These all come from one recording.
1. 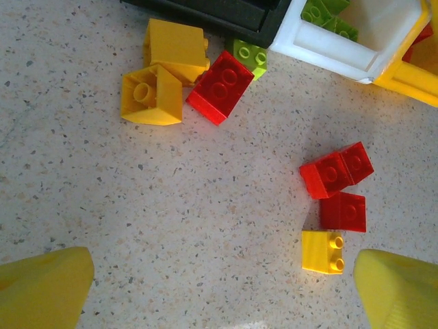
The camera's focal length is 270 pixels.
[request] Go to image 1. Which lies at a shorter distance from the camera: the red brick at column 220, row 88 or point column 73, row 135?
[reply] point column 73, row 135
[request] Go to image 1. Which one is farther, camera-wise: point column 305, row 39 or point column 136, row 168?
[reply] point column 305, row 39
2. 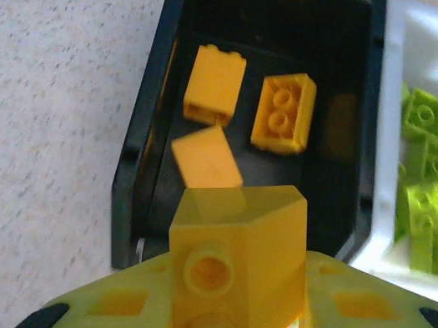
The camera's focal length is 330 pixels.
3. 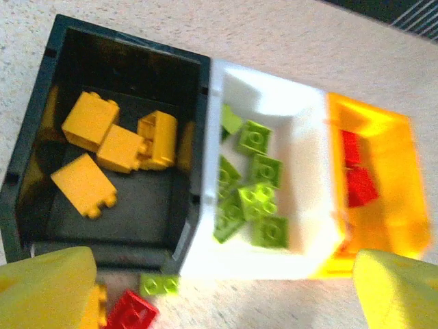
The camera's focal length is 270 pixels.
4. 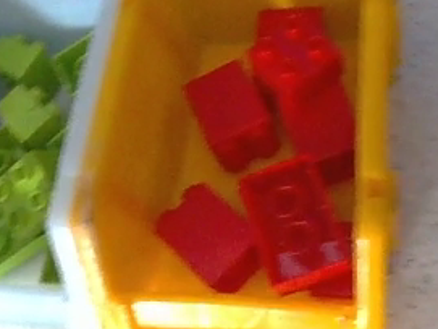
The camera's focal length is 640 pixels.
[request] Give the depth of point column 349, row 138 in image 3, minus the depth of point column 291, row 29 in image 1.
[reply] 11.0 cm
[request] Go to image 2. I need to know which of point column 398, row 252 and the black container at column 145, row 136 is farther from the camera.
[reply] point column 398, row 252
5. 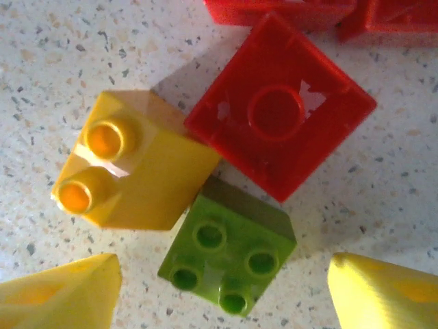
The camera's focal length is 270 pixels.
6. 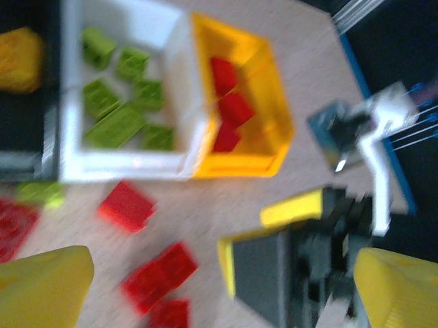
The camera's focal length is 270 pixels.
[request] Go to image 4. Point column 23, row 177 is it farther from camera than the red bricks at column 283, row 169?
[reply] yes
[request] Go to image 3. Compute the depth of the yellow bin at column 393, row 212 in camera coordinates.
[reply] ~29.6 cm
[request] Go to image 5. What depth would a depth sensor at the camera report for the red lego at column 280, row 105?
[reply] ~6.3 cm
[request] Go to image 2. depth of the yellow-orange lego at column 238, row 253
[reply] ~6.8 cm
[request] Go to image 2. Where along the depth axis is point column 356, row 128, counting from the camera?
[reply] ~16.5 cm
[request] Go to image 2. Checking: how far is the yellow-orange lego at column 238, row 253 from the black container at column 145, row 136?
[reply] ~9.4 cm
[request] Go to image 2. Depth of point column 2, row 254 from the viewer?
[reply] ~20.1 cm
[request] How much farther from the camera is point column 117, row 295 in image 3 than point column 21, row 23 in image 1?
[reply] 5.1 cm
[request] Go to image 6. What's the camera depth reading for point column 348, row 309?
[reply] ~14.2 cm
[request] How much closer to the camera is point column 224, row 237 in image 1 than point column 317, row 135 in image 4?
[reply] 8.2 cm
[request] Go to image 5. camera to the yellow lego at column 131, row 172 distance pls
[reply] ~6.3 cm
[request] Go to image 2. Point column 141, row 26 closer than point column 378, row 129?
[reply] no
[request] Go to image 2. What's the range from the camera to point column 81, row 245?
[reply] ~20.7 cm
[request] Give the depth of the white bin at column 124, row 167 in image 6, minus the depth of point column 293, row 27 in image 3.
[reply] -15.5 cm
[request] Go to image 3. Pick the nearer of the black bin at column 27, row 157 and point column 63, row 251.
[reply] point column 63, row 251
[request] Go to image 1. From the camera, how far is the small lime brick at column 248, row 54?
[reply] ~21.4 cm
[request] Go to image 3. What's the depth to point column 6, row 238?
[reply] ~16.5 cm
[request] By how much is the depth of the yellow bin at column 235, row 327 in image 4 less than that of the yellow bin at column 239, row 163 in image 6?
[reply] 5.0 cm
